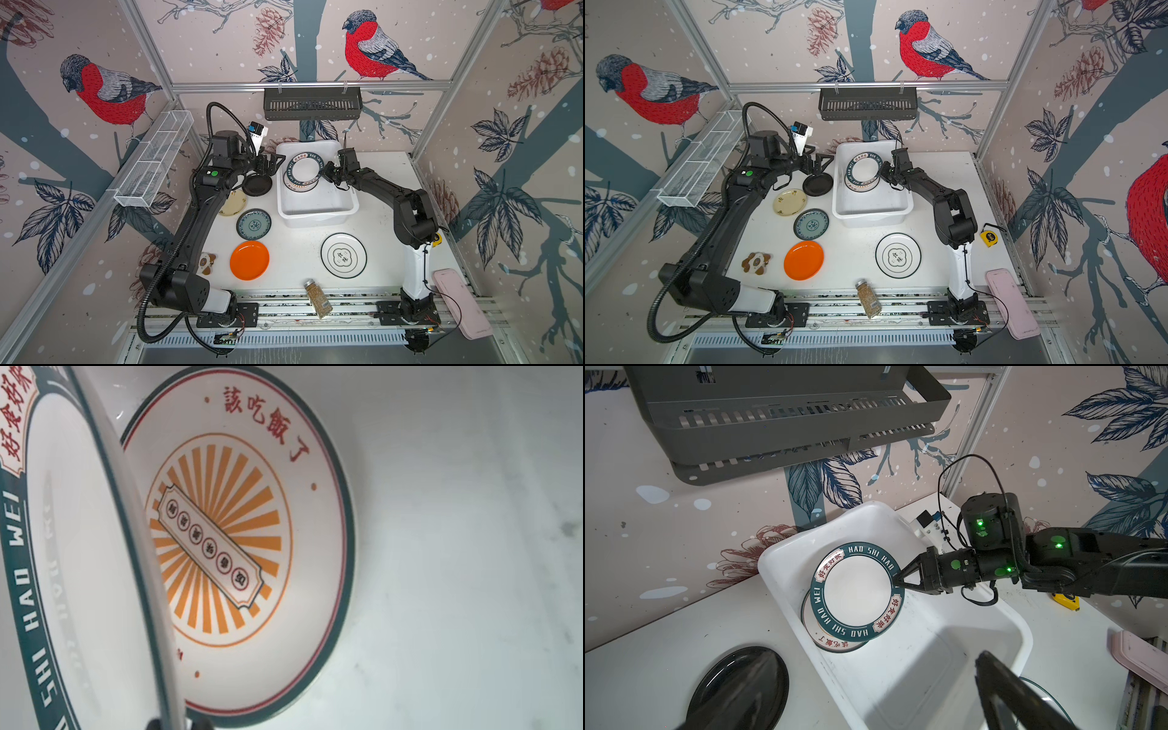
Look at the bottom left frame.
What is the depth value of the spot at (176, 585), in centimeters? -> Somewhere near 24.2 cm.
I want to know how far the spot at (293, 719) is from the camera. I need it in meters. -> Roughly 0.216 m from the viewpoint.
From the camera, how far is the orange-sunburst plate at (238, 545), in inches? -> Depth: 8.6 in.
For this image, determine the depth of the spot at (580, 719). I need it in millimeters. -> Around 165 mm.
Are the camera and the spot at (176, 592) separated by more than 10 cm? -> Yes.
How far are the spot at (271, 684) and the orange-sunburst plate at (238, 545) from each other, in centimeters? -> It's about 6.3 cm.
